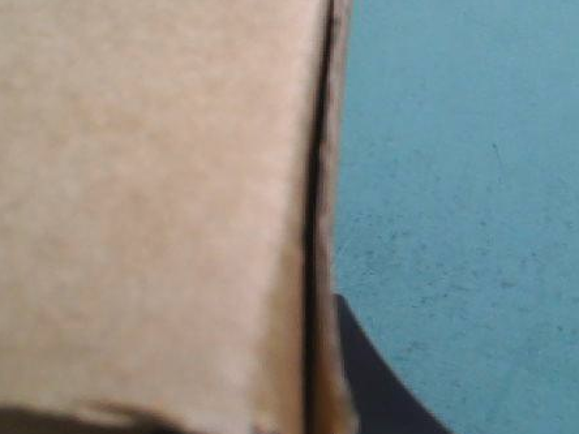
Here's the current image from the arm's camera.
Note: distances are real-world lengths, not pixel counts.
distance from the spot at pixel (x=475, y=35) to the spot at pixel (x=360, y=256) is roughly 5.8 inches
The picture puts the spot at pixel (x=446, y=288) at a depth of 10.9 inches.
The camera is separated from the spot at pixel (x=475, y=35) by 13.5 inches.
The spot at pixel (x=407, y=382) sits 10.2 inches from the camera.
